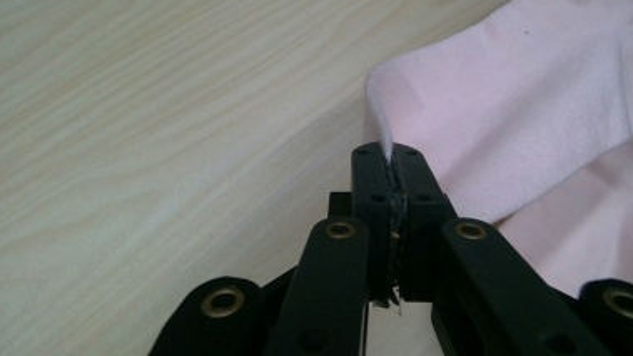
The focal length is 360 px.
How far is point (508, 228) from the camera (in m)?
0.18
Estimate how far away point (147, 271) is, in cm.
16.0
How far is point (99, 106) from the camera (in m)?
0.19
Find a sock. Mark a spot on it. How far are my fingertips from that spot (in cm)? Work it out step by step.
Where the fingertips would meet: at (383, 179), depth ≈ 11.4 cm
Sock: at (575, 74), depth ≈ 15.1 cm
Ahead = object depth − fingertip depth = 15.1 − 11.4 = 3.7 cm
Right of the fingertips ≈ 8.4 cm
Down from the fingertips ≈ -4.2 cm
Distance = √(ahead² + right² + down²) = √(3.7² + 8.4² + (-4.2)²) = 10.1 cm
